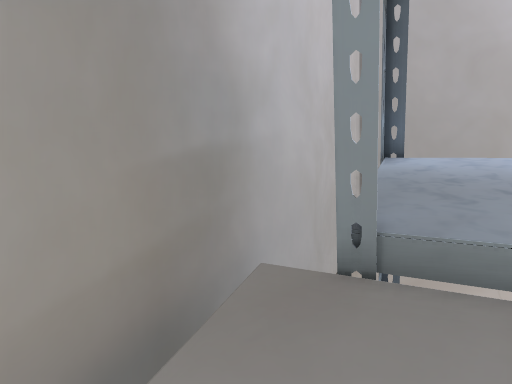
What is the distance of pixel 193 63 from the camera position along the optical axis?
0.570 metres

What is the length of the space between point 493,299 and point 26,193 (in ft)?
1.406

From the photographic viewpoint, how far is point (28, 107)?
0.339 metres

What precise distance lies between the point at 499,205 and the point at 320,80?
3.167 ft

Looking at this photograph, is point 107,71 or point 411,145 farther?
point 411,145

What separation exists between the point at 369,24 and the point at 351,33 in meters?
0.015

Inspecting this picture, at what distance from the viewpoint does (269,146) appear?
859mm

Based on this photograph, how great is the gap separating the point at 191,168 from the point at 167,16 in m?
0.232

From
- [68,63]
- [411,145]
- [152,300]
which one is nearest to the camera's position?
[68,63]

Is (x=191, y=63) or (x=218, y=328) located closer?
(x=218, y=328)

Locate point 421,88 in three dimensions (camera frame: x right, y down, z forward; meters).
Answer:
(0.857, -0.536, 1.780)

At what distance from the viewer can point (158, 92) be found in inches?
19.67

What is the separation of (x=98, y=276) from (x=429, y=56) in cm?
185.8

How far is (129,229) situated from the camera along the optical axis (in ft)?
1.517

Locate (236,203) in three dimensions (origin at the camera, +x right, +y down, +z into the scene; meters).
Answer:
(-0.041, 0.024, 0.722)

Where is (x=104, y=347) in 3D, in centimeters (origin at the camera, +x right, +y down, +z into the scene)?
(-19.1, 19.7, 43.5)

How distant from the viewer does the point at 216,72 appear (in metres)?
0.632

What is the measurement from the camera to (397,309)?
0.268m

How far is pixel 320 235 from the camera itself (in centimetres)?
132.6

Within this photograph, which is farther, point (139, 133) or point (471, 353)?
point (139, 133)

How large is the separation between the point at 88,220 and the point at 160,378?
24.5 centimetres

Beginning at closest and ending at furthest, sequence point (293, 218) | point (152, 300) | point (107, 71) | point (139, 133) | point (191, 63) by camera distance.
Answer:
point (107, 71) < point (139, 133) < point (152, 300) < point (191, 63) < point (293, 218)

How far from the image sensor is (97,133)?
41.1 centimetres
